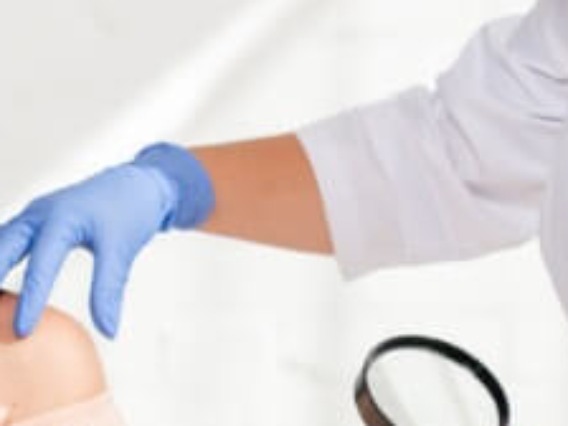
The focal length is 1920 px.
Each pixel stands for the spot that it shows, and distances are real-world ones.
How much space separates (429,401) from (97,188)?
44cm

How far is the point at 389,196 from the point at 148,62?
755 mm

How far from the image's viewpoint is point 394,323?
2577 millimetres

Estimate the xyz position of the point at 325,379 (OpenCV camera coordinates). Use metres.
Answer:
(0.06, 0.22, 2.60)

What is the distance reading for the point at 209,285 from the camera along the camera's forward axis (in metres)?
2.58

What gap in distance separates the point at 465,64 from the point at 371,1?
0.70 metres

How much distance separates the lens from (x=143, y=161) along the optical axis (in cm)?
185

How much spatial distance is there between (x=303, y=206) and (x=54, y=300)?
81 centimetres

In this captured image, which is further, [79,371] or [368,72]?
[368,72]

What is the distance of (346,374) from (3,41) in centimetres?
64

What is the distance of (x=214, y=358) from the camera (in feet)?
8.50

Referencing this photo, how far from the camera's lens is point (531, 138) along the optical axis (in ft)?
5.96

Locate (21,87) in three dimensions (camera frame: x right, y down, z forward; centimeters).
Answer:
(-35, -17, 253)

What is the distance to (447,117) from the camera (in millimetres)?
1851

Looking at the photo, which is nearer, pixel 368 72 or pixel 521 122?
pixel 521 122

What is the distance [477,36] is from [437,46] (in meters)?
0.69

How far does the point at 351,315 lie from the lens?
101 inches

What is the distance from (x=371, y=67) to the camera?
2.55 meters

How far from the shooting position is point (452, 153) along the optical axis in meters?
1.85

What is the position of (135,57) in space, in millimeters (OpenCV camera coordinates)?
(-196, -206, 2530)
